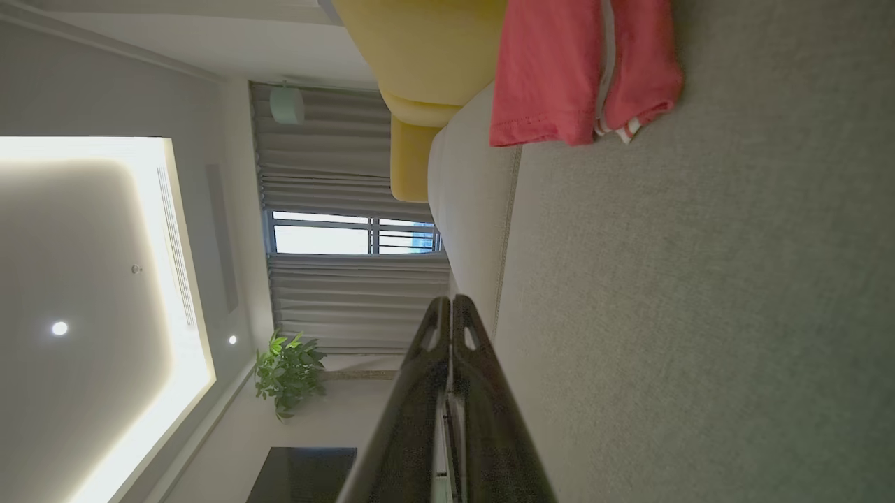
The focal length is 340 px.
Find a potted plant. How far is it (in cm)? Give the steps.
Position in the image: (290, 374)
Endpoints: (261, 397), (317, 343)
Apparent size = sqrt((317 - 261)^2 + (397 - 343)^2) = 78 px
True size ≈ 74.4 cm
Depth = focal length * true size / apparent size = 340 * 74.4 / 78 = 324.3 cm
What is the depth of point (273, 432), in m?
3.038
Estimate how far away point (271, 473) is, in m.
2.602
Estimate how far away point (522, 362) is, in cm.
31.5
